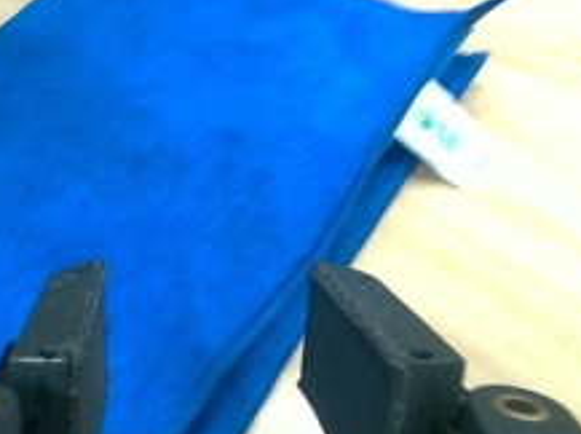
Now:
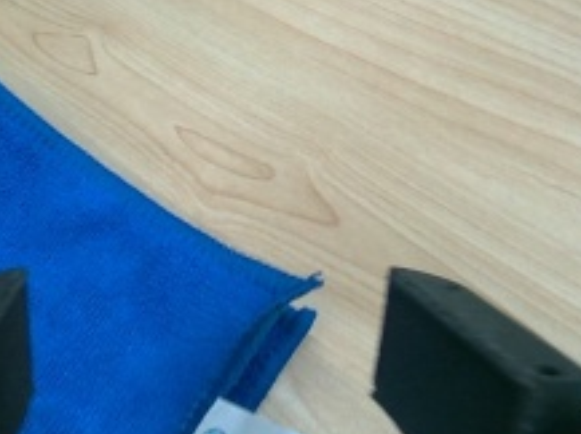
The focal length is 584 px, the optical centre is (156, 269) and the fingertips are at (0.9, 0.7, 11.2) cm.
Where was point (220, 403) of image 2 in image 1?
[431, 84]
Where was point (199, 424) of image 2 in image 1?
[416, 101]
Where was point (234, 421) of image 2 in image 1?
[440, 105]
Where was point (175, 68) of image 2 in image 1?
out of view
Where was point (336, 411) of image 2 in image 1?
[507, 128]
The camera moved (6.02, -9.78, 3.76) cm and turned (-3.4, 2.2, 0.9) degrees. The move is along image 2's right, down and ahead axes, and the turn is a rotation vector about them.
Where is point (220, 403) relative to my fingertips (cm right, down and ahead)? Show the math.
Same point in image 1: (431, 84)
Lens distortion: small
With the camera's turn undone = (431, 84) rotated by (3.4, -2.2, -0.9) degrees = (406, 44)
Disparity in y = 44 - 403 = -359 px
Pixels from centre = 44 - 269 = -225 px
Depth = (focal length * move down - pixels from centre * move ahead) / disparity = (584 * (-9.78) - (-225) * 3.76) / (-359) = (-5711.52 - (-846)) / (-359) = -4865.52 / (-359) = 13.6 cm
Right of the camera = (x - centre x) * depth / focal length = (220 - 156) * 13.6 / 584 = 1.5 cm
Down from the camera = (y - centre y) * depth / focal length = (403 - 269) * 13.6 / 584 = 3.1 cm
From the fingertips = (right, down, depth) - fingertips = (1.5, 3.1, 13.6) - (0.9, 0.7, 11.2) = (0.6, 2.4, 2.4) cm
Between the fingers? no
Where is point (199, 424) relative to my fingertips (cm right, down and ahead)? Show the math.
Same point in image 1: (416, 101)
Lens distortion: small
With the camera's turn undone = (416, 101) rotated by (3.4, -2.2, -0.9) degrees = (391, 62)
Disparity in y = 62 - 424 = -362 px
Pixels from centre = 62 - 269 = -207 px
Depth = (focal length * move down - pixels from centre * move ahead) / disparity = (584 * (-9.78) - (-207) * 3.76) / (-362) = (-5711.52 - (-778.32)) / (-362) = -4933.2 / (-362) = 13.6 cm
Right of the camera = (x - centre x) * depth / focal length = (199 - 156) * 13.6 / 584 = 1.0 cm
Down from the camera = (y - centre y) * depth / focal length = (424 - 269) * 13.6 / 584 = 3.6 cm
From the fingertips = (right, down, depth) - fingertips = (1.0, 3.6, 13.6) - (0.9, 0.7, 11.2) = (0.1, 2.9, 2.4) cm
Between the fingers? no
